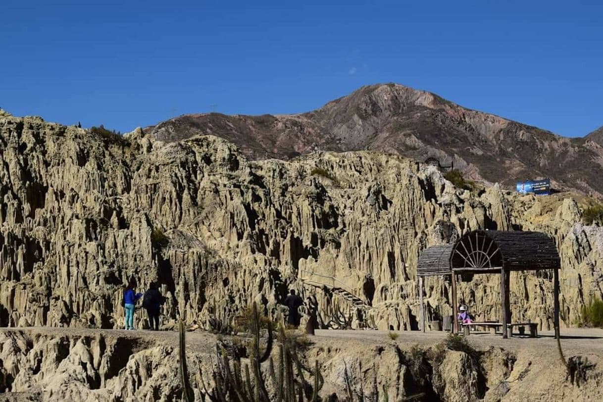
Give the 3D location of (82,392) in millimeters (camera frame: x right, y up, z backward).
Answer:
(-5548, -4857, -23609)

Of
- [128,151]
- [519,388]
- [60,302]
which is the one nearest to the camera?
[519,388]

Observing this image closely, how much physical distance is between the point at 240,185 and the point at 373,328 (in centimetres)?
1735

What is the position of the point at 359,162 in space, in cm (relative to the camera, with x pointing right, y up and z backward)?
(411, 271, -6569)

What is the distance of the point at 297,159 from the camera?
67.9 m

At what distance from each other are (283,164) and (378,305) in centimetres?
2156

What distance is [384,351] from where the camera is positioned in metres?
23.2

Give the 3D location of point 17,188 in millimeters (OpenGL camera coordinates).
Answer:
(-13866, 591, -45344)

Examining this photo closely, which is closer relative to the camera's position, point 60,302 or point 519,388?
point 519,388

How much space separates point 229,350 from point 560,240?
1244 inches

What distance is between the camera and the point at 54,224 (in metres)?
44.2

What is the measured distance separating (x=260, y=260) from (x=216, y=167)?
1153 cm

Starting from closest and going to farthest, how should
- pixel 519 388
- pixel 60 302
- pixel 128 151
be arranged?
pixel 519 388, pixel 60 302, pixel 128 151

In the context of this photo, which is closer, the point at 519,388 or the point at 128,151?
the point at 519,388

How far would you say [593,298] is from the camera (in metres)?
41.0

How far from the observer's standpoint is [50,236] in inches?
1693

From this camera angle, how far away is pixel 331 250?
48406 millimetres

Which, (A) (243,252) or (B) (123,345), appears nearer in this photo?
(B) (123,345)

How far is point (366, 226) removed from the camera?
161 ft

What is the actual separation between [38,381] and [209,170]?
2881cm

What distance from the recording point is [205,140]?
56031mm

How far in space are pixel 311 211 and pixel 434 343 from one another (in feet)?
92.0

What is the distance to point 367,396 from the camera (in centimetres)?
2272
